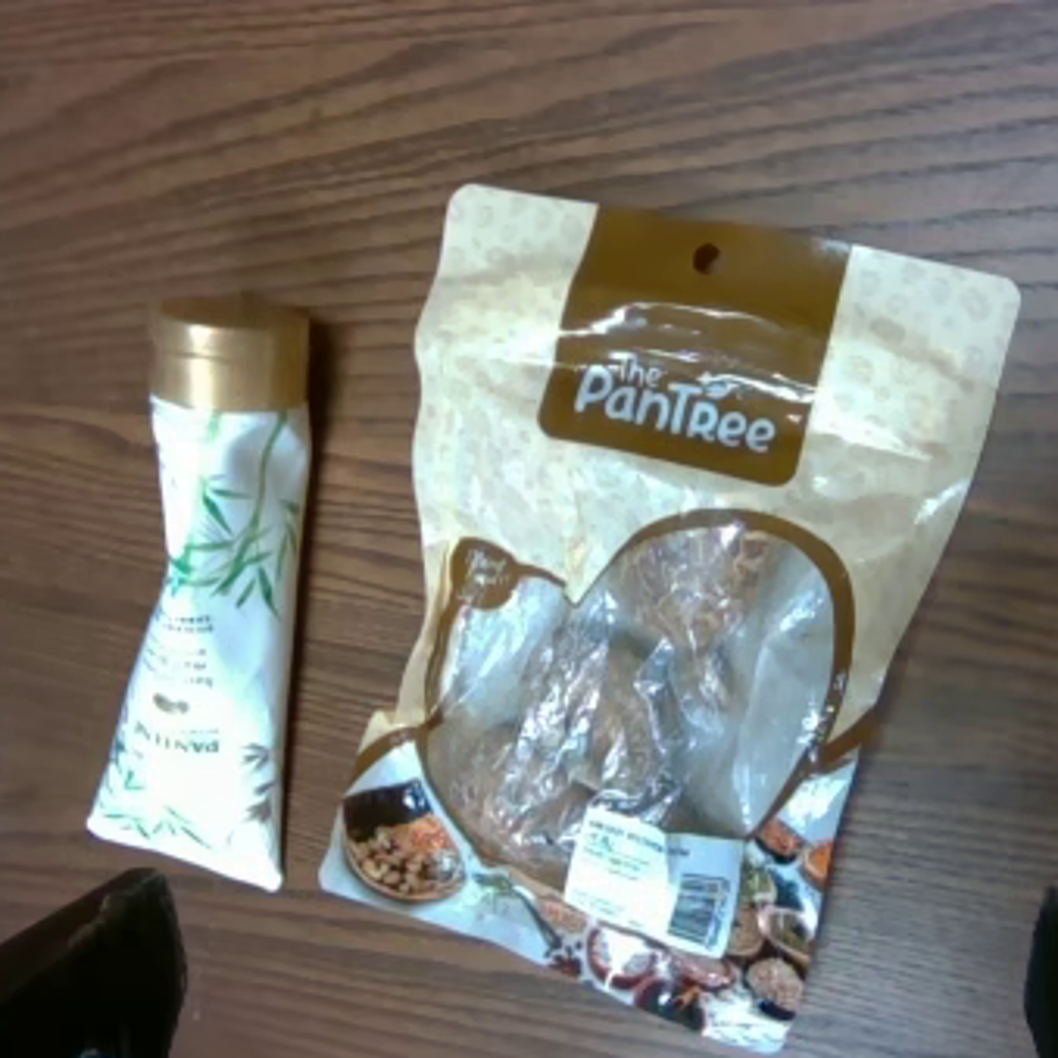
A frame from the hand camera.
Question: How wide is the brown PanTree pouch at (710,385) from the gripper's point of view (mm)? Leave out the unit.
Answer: 140

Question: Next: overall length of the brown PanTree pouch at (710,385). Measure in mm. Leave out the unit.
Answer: 223

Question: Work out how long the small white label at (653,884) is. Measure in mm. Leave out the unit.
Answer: 48

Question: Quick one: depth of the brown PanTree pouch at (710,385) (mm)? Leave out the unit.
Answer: 266

